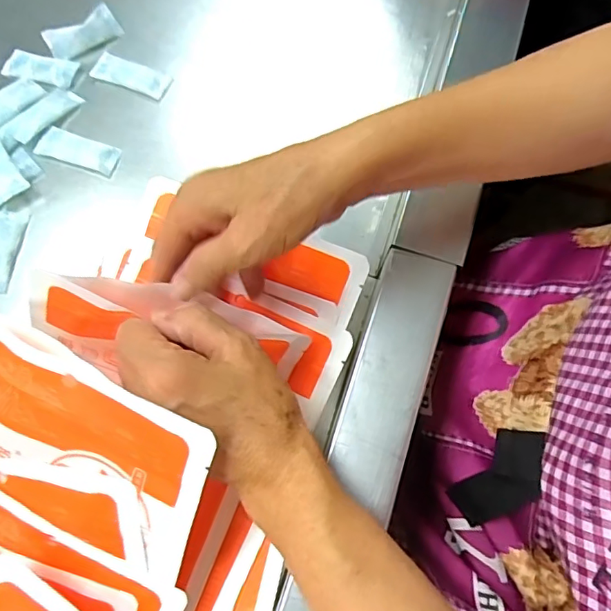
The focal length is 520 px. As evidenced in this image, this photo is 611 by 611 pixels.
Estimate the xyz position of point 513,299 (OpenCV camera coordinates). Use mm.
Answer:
(170, -4, 419)

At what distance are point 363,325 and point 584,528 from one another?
0.20m

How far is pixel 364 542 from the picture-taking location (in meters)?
0.26

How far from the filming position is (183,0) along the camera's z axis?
510 millimetres

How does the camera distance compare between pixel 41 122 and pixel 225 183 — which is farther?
pixel 41 122

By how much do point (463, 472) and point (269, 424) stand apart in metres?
0.20

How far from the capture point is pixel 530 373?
0.36 m

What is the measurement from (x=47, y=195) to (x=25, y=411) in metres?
0.23

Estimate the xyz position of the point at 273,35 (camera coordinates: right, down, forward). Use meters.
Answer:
(-0.030, -0.255, 0.487)

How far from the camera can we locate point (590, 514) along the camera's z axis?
0.24 metres

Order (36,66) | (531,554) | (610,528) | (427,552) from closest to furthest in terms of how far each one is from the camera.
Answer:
(610,528) < (531,554) < (427,552) < (36,66)

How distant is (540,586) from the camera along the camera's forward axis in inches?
13.50

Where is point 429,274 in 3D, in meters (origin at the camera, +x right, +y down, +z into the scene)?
(0.082, -0.021, 0.344)

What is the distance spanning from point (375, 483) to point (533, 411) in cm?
12.1

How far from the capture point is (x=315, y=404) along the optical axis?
36.2 centimetres

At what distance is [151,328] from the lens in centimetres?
28.2

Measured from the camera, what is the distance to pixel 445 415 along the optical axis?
0.42 m

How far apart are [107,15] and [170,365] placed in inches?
15.62

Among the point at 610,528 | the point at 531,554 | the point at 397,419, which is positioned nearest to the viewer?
the point at 610,528

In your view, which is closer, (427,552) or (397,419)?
(397,419)

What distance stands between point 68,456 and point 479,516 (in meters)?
0.28

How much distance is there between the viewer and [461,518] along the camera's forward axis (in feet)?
1.33
